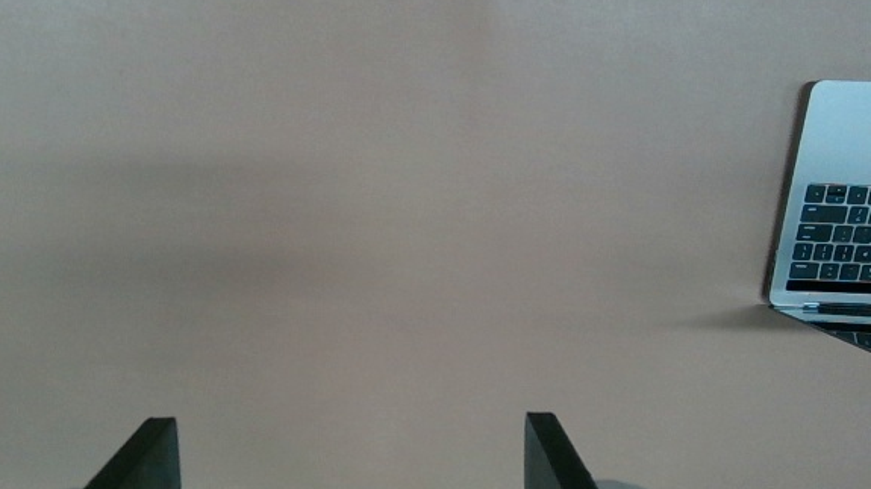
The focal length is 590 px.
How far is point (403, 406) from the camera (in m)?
0.592
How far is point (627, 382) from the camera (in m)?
0.580
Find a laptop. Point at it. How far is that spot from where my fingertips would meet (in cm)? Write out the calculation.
Where the fingertips would meet: pixel (354, 426), depth ≈ 16.4 cm
Laptop: pixel (818, 280), depth ≈ 54.7 cm
Ahead = object depth − fingertip depth = 54.7 − 16.4 = 38.3 cm
Right of the fingertips ≈ 41.3 cm
Down from the fingertips ≈ 0.9 cm
Distance = √(ahead² + right² + down²) = √(38.3² + 41.3² + 0.9²) = 56.3 cm
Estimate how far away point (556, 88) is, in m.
0.515
